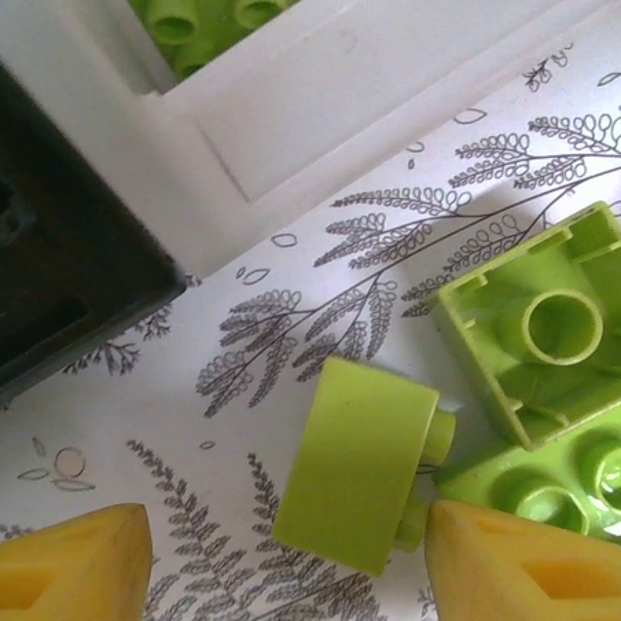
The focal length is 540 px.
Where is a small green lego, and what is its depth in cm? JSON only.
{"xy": [355, 462], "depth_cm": 8.6}
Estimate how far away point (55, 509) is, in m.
0.12
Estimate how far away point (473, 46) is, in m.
0.08
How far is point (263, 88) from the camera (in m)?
0.08
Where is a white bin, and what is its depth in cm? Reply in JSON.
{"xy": [384, 81], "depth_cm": 8.2}
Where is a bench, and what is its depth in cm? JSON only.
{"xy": [246, 316], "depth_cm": 12.0}
